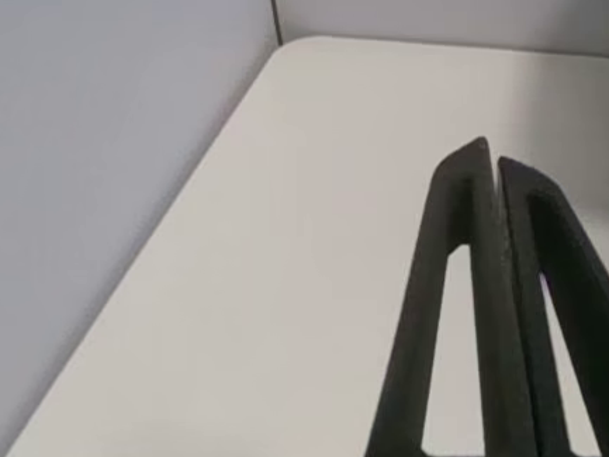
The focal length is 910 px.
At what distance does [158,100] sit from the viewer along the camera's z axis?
489mm

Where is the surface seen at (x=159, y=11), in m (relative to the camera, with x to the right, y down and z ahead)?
(-0.073, -0.112, 0.478)

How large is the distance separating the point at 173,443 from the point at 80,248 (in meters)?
0.106

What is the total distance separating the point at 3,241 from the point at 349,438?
0.527 feet

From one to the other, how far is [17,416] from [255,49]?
295mm

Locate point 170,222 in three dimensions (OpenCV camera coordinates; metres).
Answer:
(-0.069, -0.003, 0.498)

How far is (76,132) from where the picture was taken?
0.420 meters

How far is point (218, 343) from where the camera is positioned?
1.400 feet

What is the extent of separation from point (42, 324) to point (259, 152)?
0.565 feet

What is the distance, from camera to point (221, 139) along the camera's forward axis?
0.551 m

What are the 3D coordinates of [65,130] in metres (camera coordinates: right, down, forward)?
(-0.103, -0.043, 0.413)

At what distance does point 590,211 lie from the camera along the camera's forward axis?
0.456 meters

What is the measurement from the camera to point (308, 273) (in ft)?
1.488

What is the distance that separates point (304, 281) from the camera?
0.449 metres

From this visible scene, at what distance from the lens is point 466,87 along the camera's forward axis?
0.558 meters

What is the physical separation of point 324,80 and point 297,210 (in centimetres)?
12.8

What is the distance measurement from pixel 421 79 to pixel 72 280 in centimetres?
25.5

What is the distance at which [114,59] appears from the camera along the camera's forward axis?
0.443 metres
